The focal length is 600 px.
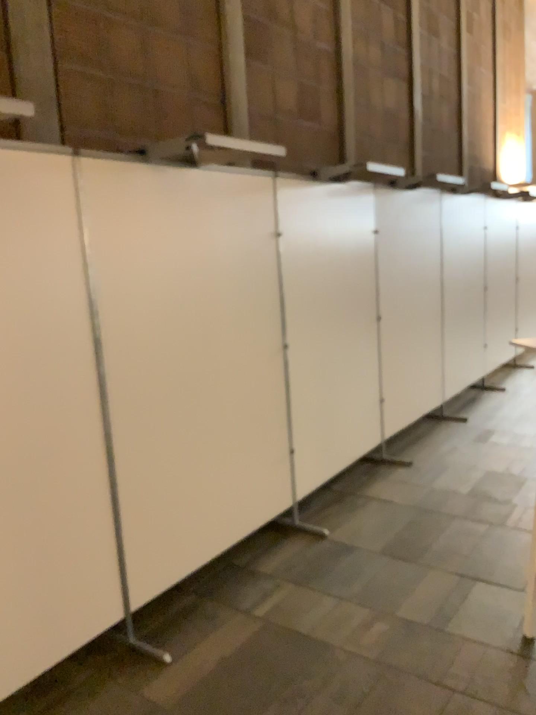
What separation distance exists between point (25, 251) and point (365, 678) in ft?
6.32

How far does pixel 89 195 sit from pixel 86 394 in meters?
0.73

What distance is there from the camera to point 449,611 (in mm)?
2543

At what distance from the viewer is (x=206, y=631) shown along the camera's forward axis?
8.24 ft

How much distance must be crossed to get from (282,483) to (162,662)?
3.99 feet

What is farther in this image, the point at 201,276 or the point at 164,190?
the point at 201,276

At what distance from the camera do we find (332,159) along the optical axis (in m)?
4.15

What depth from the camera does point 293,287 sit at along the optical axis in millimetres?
3344

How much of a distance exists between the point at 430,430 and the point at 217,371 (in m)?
2.62

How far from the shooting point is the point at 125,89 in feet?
8.65

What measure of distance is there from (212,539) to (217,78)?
2.34 metres

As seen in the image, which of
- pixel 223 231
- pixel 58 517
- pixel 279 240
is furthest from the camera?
pixel 279 240

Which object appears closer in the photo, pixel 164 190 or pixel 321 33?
pixel 164 190

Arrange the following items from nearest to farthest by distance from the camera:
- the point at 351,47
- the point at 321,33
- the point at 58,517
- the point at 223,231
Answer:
1. the point at 58,517
2. the point at 223,231
3. the point at 321,33
4. the point at 351,47

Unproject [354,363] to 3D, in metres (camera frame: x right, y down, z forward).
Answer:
(0.58, 0.09, 3.97)

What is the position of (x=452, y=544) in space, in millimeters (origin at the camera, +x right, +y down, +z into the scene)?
(955, 1004, 3098)

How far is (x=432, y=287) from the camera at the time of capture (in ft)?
16.3

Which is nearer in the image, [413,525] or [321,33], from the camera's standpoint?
[413,525]

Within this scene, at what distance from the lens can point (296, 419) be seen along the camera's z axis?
3.41 m

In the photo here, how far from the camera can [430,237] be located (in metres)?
4.89

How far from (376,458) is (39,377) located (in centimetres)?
290

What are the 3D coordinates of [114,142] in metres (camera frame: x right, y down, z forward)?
(-0.66, -0.90, 2.61)

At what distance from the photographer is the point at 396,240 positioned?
14.7 feet
